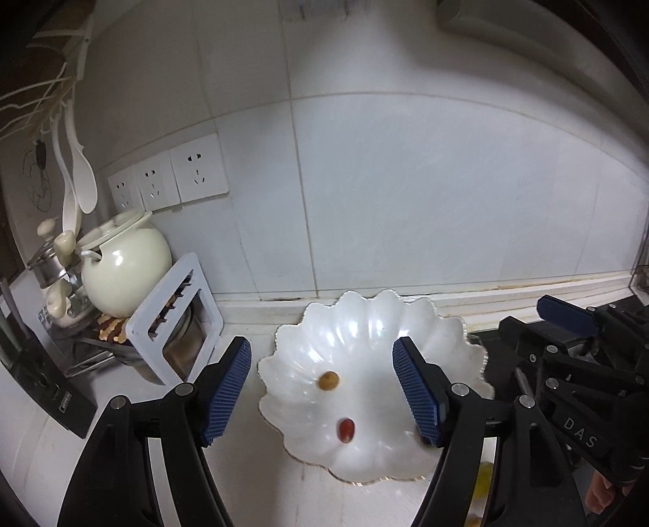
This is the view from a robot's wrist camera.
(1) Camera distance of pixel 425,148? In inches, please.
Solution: 10.8 in.
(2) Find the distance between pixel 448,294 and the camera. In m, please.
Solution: 0.395 m.
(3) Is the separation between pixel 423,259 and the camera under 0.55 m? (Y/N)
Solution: Y.
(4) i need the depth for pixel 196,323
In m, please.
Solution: 0.371 m.
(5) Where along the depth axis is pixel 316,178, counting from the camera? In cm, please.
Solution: 31.2 cm.
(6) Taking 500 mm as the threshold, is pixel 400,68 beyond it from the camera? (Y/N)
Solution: N.
